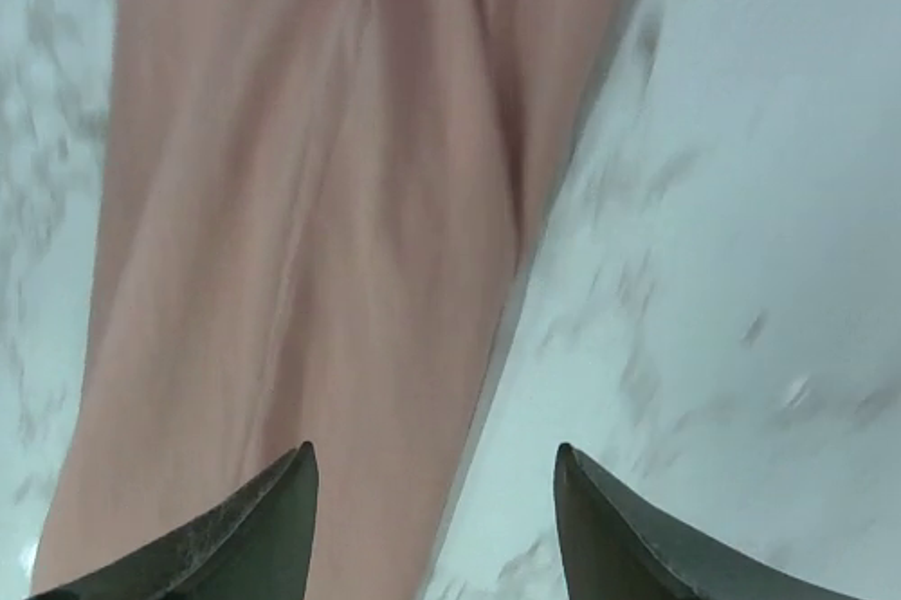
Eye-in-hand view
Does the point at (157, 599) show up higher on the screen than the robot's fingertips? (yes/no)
no
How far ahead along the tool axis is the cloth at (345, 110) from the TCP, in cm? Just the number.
15.7
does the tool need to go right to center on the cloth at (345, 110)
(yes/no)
no
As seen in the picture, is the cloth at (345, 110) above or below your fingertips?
above
